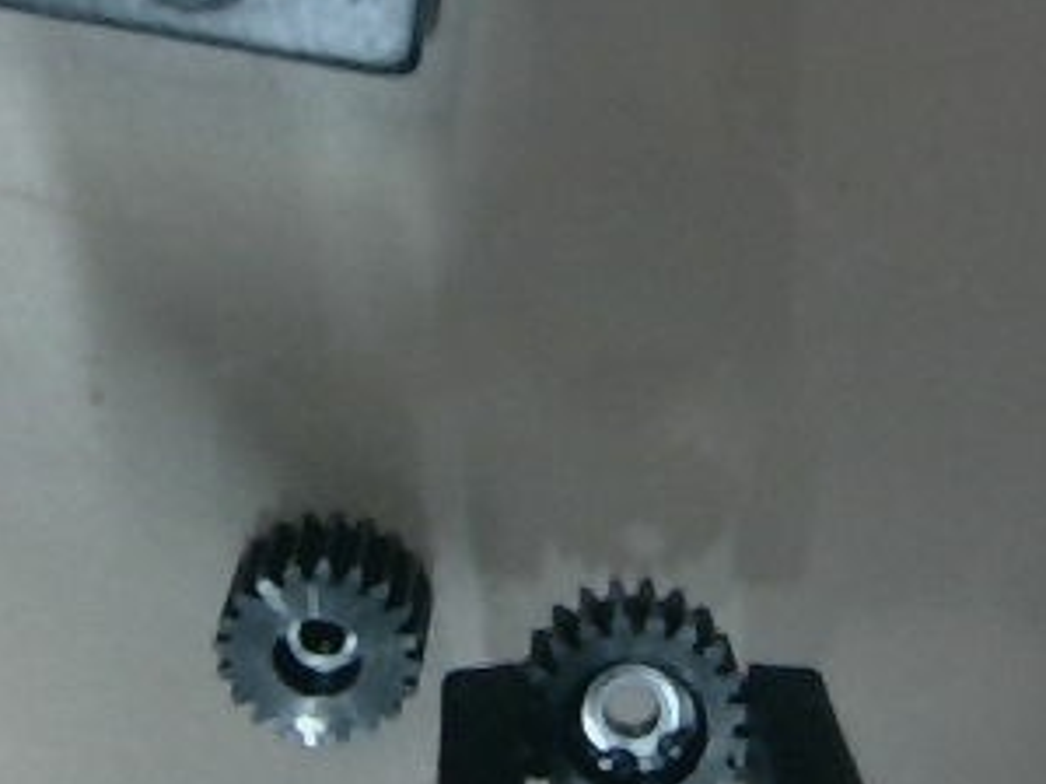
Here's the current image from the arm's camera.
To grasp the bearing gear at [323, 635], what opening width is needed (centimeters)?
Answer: 2.0 centimeters.
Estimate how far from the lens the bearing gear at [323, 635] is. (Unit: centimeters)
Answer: 17.0 centimeters.
